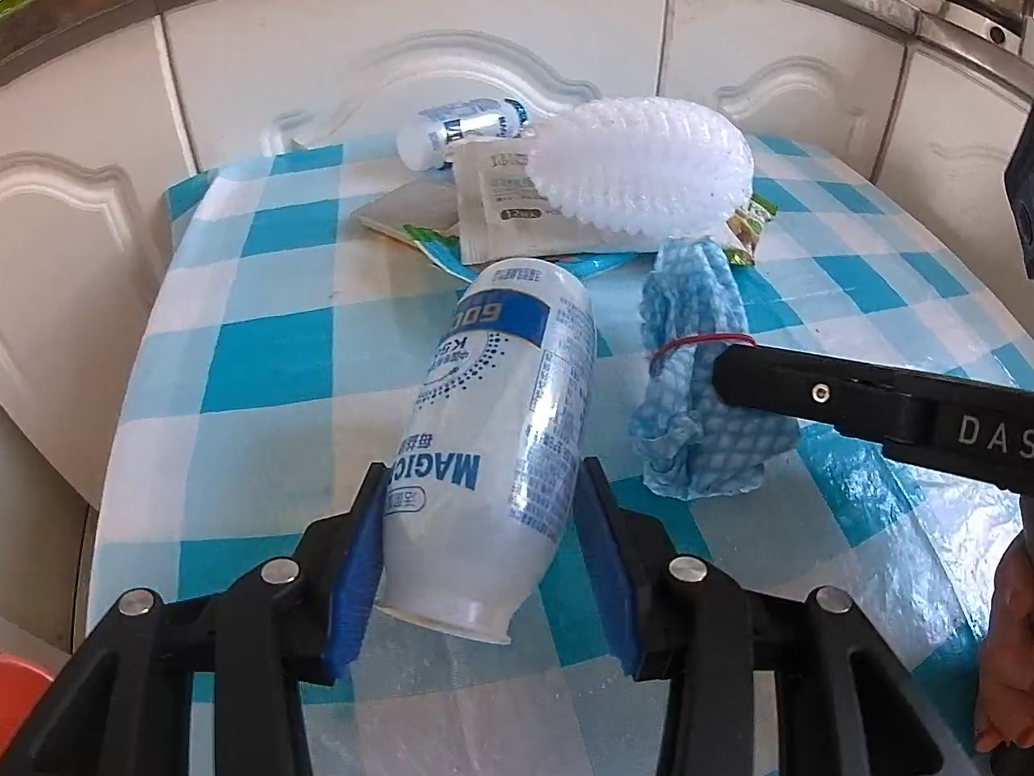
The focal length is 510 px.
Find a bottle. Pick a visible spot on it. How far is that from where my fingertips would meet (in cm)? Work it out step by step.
Where the fingertips would meet: at (483, 477), depth ≈ 13.1 cm
Bottle: at (484, 468), depth ≈ 9.6 cm
Forward = object depth - fingertip depth = 9.6 - 13.1 = -3.5 cm
Right of the fingertips ≈ 0.0 cm
Down from the fingertips ≈ -1.1 cm
Total distance = √(forward² + right² + down²) = √((-3.5)² + 0.0² + (-1.1)²) = 3.7 cm
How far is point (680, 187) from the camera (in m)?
0.191
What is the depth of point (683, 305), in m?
0.165
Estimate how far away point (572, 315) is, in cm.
12.5
